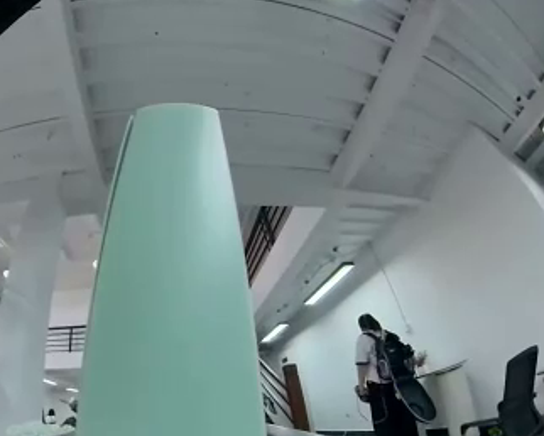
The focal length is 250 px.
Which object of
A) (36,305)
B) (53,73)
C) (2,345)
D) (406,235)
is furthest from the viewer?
(406,235)

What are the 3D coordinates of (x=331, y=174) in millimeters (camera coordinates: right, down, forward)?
(538, -390, 2458)

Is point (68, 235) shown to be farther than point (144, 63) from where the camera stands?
Yes

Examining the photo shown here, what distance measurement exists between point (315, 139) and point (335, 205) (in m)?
0.618

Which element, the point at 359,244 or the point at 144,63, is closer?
the point at 144,63

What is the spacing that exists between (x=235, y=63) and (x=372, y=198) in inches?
66.60

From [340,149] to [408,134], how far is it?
2.193 feet

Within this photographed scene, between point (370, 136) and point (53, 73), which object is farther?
point (370, 136)

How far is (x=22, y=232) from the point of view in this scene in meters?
1.167

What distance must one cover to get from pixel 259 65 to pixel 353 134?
0.935 metres

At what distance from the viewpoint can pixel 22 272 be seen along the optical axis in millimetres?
996

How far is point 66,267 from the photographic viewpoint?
5.462 meters

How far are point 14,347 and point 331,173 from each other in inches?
105.07

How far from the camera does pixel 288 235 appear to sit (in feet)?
10.096

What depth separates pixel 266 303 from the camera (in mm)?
3785

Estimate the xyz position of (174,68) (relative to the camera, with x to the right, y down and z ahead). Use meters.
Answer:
(-0.520, -0.939, 1.469)

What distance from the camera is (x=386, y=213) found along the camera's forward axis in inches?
126.77

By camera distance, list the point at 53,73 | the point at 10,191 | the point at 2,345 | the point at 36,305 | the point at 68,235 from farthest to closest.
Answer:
the point at 68,235 → the point at 10,191 → the point at 53,73 → the point at 36,305 → the point at 2,345

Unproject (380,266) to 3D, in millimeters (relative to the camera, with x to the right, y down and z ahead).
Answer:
(1416, 557, 3351)

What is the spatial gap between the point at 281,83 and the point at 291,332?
4.548 metres

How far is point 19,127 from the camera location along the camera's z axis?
1213 millimetres

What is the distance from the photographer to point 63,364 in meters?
4.342

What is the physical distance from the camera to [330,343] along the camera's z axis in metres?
3.953
